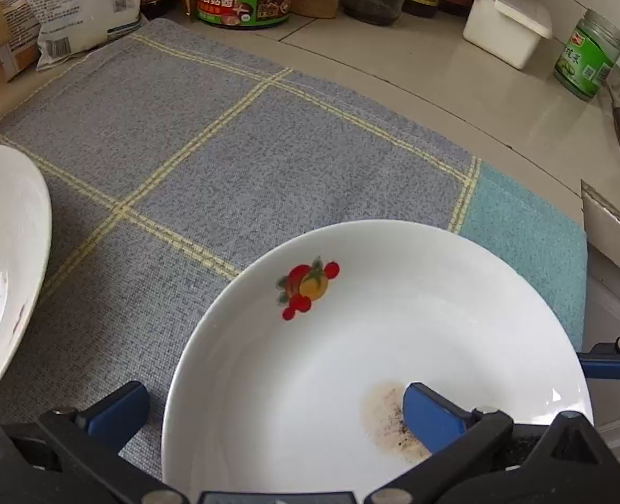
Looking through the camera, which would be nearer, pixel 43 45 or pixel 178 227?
pixel 178 227

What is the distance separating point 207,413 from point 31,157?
202 mm

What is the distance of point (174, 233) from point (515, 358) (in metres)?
0.18

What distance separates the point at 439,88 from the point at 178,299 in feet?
0.93

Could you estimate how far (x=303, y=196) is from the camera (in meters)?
0.21

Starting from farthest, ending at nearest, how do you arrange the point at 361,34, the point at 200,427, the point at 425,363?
the point at 361,34, the point at 425,363, the point at 200,427

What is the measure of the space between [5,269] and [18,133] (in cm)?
12.2

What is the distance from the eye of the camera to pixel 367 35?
353 mm

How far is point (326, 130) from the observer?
9.74 inches

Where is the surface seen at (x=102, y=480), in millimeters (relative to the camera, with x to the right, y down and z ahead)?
(-39, 43, 57)

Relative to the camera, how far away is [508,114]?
320 millimetres

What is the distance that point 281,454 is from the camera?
0.13 m

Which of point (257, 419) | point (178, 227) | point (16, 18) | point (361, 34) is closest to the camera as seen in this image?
point (257, 419)

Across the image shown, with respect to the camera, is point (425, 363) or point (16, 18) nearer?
point (425, 363)

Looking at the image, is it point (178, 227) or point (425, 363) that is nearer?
point (425, 363)

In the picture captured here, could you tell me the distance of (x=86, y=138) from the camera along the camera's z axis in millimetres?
214

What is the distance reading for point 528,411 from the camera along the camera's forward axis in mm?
154

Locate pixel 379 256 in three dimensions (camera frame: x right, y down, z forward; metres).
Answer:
(0.031, 0.002, 0.171)

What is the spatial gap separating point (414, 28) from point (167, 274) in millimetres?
401

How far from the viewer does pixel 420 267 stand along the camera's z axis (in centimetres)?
17.4

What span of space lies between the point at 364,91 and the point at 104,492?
0.978 feet

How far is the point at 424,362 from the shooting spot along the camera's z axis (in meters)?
0.16

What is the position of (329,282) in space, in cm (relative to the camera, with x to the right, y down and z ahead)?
(0.8, 1.3, 16.6)
